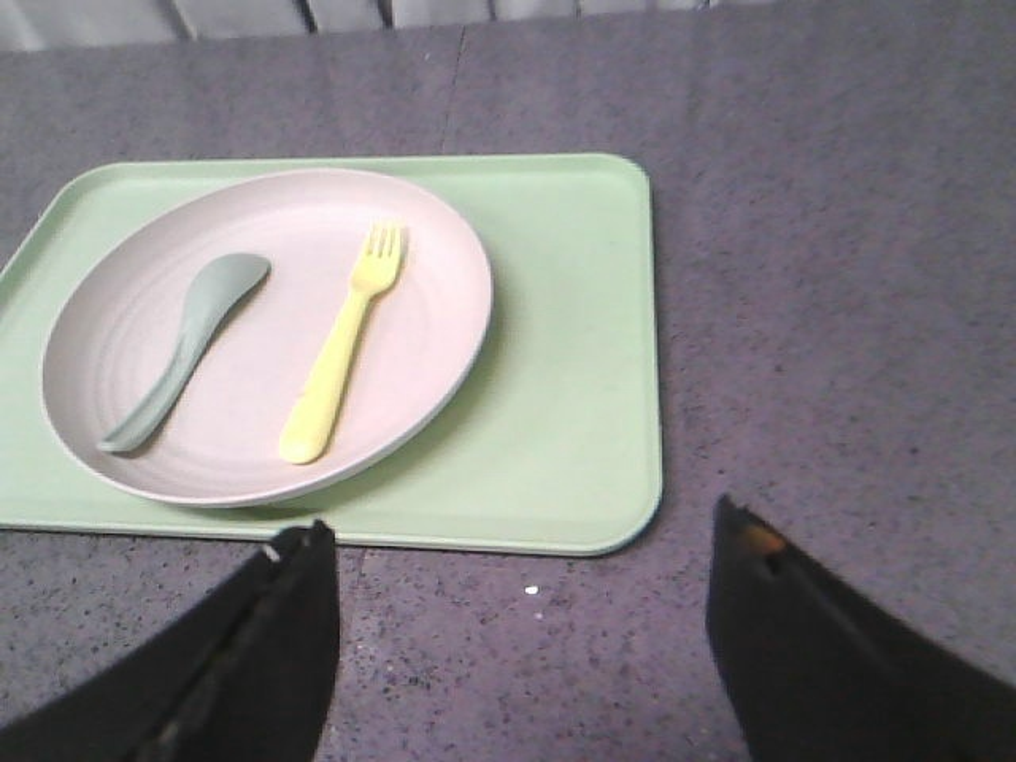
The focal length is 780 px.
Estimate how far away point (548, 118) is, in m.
0.53
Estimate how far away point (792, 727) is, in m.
0.09
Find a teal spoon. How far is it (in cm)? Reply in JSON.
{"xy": [227, 277], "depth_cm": 42.9}
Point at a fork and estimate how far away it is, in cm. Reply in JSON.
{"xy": [305, 437], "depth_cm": 36.8}
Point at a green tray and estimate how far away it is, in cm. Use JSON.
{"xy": [537, 461], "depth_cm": 35.4}
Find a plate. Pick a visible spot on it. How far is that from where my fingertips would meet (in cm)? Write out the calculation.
Where the fingertips would meet: at (522, 577), depth: about 11.7 cm
Plate: at (305, 218), depth: about 46.6 cm
Ahead = object depth - fingertip depth = 46.6 - 11.7 = 34.9 cm
Right of the fingertips: about -12.0 cm
Down from the fingertips: about -11.8 cm
Total distance = sqrt(ahead^2 + right^2 + down^2) = sqrt(34.9^2 + (-12.0)^2 + (-11.8)^2) = 38.7 cm
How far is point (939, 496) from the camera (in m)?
0.33
